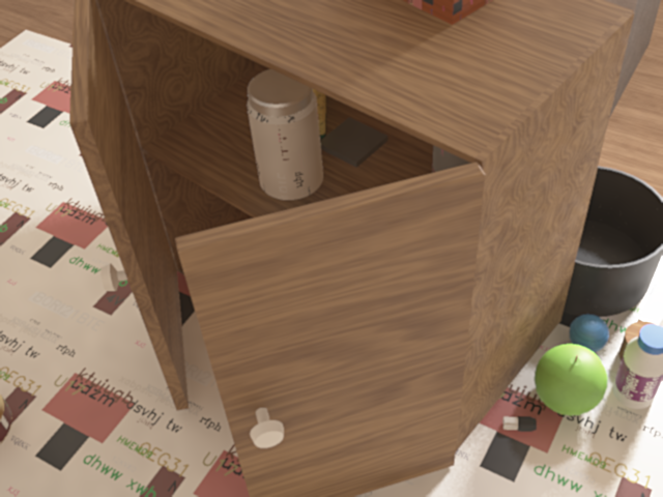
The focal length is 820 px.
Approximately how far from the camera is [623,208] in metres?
1.06

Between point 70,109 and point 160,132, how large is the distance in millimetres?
297

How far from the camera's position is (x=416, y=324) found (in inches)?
26.27

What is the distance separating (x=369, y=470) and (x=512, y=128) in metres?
0.40

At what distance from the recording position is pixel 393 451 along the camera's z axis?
0.81m

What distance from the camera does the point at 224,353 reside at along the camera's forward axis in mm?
621

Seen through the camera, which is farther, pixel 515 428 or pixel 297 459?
pixel 515 428

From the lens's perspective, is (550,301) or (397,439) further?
(550,301)

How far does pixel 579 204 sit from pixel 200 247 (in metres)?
0.44

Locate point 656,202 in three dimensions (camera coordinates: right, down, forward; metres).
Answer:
(0.394, -0.056, 1.000)

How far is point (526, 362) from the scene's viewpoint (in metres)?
0.95

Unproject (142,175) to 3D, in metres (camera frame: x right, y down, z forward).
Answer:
(-0.207, -0.080, 0.903)

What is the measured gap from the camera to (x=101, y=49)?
768mm

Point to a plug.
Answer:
[520, 424]

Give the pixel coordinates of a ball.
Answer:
(588, 332)

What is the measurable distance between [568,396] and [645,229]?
0.29 m

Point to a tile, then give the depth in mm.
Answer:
(352, 142), 900 mm

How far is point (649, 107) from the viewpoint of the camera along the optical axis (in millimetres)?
2547

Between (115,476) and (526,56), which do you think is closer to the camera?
(526,56)

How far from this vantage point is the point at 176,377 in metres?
0.89

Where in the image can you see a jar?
(285, 136)
